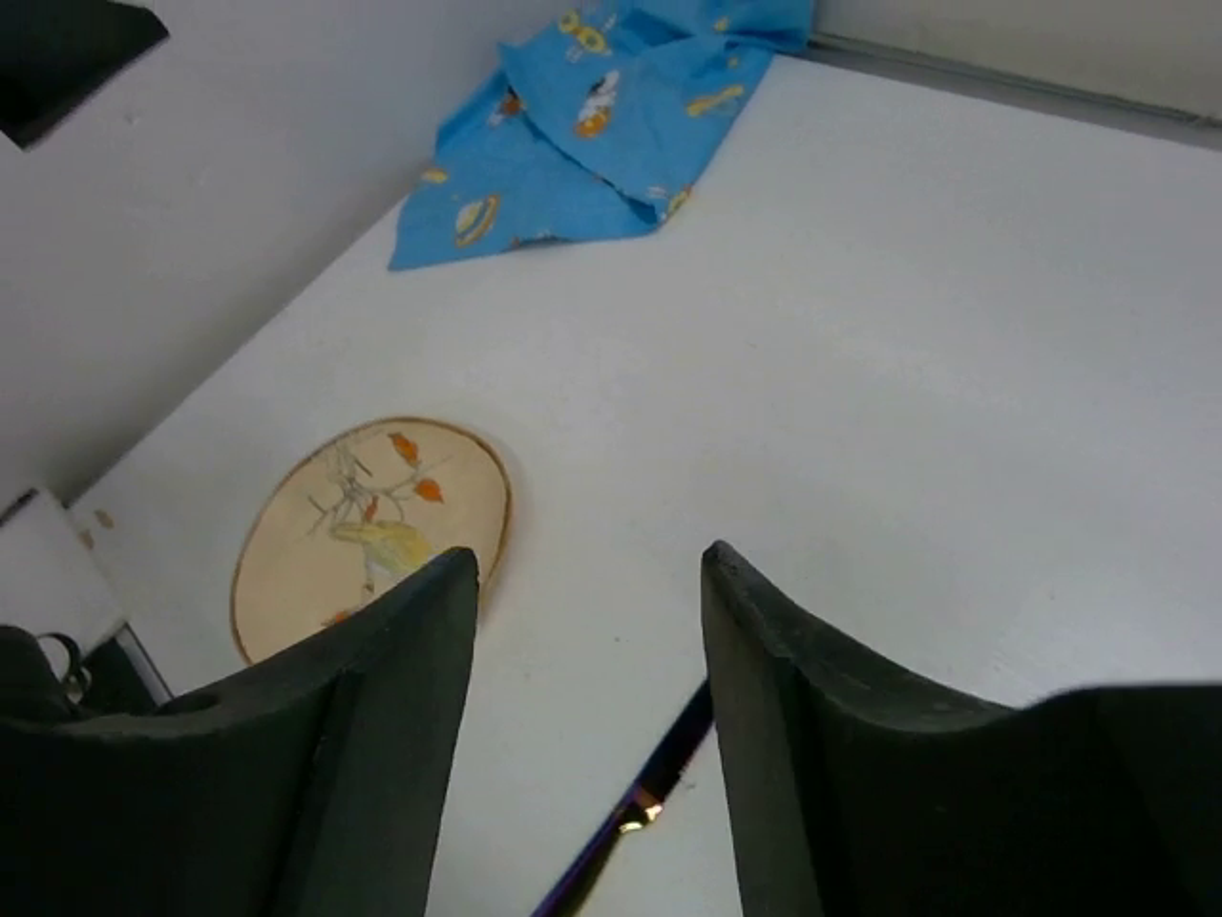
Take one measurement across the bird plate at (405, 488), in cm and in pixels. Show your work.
Real size ≈ 19.5 cm
Edge pixels: (238, 567), (507, 480)
Size in pixels = √((507 - 238)² + (567 - 480)²) = 283 px
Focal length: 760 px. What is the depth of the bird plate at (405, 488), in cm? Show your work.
Depth = focal length × real size / size in pixels = 760 × 19.5 / 283 = 52.4 cm
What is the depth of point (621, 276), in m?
0.575
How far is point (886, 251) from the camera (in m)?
0.513
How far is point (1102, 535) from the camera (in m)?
0.378
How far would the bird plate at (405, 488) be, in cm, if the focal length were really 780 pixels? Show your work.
Depth = focal length × real size / size in pixels = 780 × 19.5 / 283 = 53.7 cm
